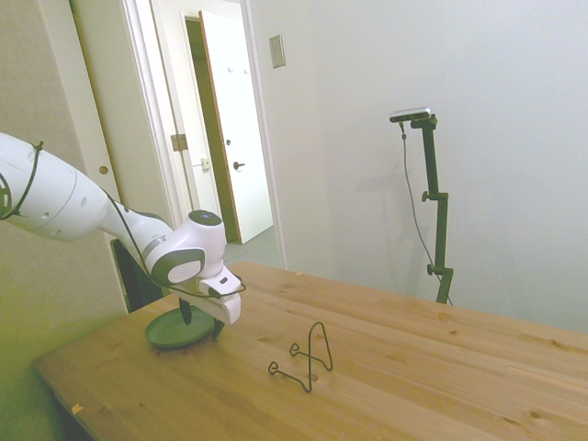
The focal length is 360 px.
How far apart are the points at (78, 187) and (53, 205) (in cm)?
4.1
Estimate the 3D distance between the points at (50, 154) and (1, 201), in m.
0.12
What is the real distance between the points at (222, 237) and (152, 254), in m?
0.14
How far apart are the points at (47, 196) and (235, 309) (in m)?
0.46
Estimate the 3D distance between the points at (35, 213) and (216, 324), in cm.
49.6
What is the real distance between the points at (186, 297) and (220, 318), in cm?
10.3
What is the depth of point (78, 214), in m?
0.51
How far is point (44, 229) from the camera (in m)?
0.49
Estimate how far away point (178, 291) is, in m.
0.87
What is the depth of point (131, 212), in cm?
71.7
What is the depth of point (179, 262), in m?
0.68
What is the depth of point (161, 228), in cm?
73.8
